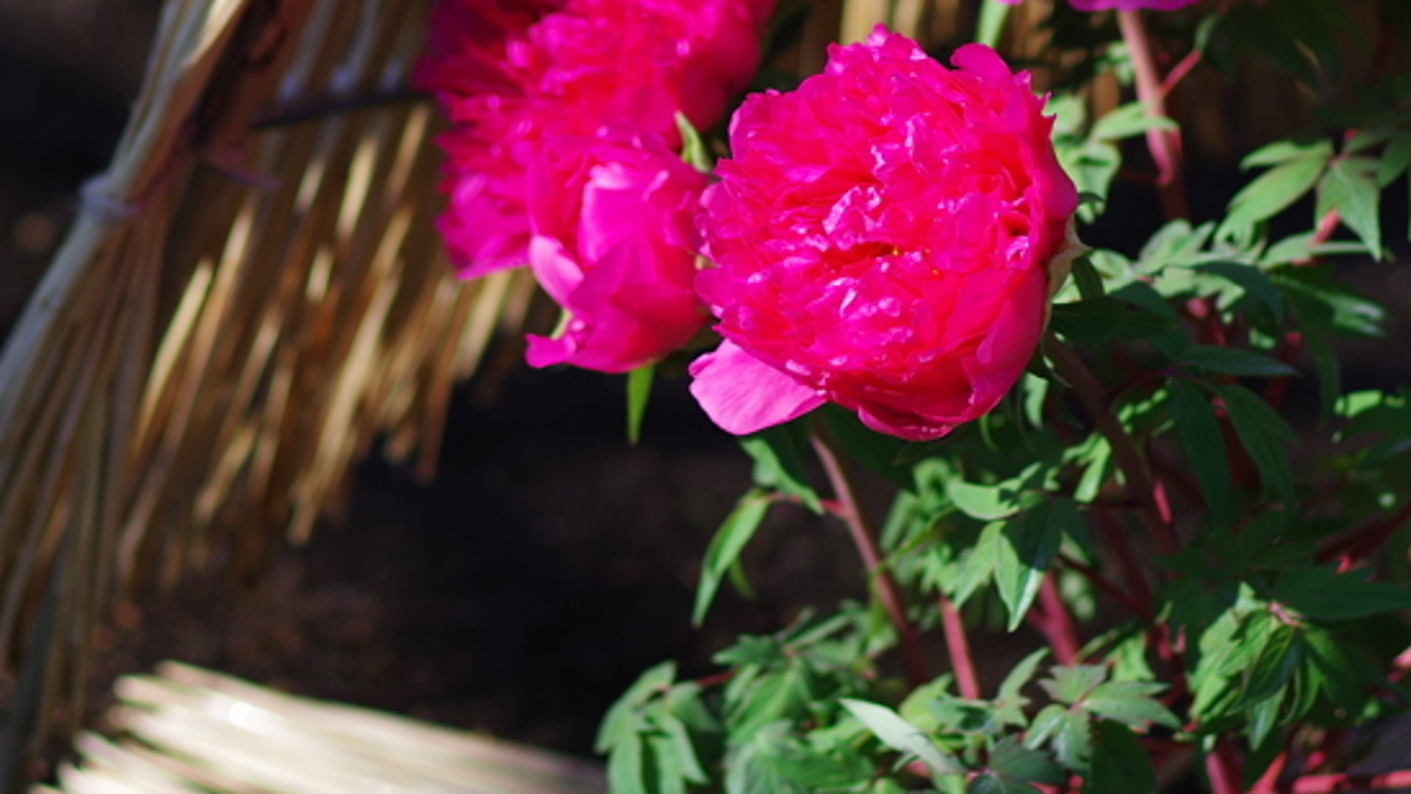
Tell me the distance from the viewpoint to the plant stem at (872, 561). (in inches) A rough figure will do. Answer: 36
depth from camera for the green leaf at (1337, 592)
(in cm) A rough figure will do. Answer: 79
